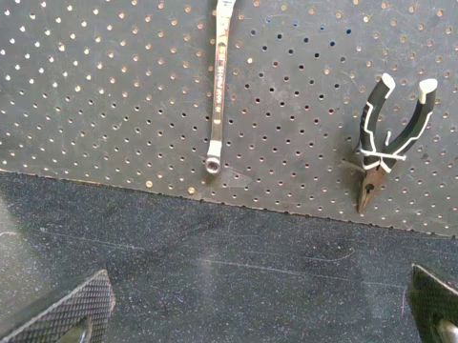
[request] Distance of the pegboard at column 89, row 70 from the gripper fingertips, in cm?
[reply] About 31.8 cm.
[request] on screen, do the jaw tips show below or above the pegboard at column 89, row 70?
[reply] Below.
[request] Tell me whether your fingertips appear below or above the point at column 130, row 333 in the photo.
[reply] Above.
